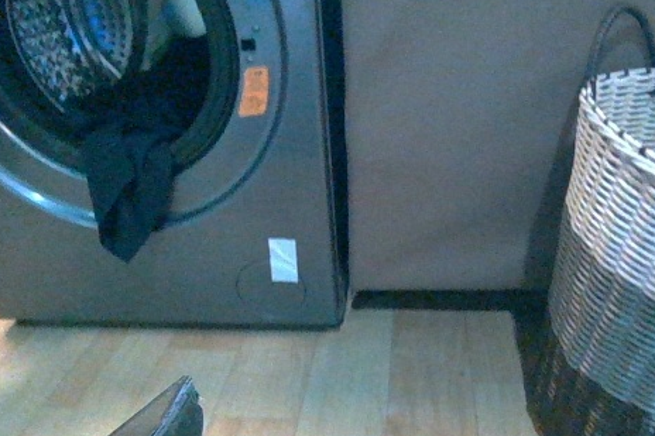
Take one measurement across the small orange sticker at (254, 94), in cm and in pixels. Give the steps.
Physical size ~ 6.5 cm
Endpoints: (252, 116), (259, 66)
Apparent size = sqrt((259 - 252)**2 + (116 - 66)**2) = 50 px
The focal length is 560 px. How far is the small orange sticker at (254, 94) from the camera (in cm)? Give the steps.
Distance = focal length * physical size / apparent size = 560 * 6.5 / 50 = 72.8 cm
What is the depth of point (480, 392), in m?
0.839
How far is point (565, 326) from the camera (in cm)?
68.0
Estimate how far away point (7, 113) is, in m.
0.787
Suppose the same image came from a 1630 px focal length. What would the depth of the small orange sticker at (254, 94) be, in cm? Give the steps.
Distance = focal length * physical size / apparent size = 1630 * 6.5 / 50 = 211.9 cm
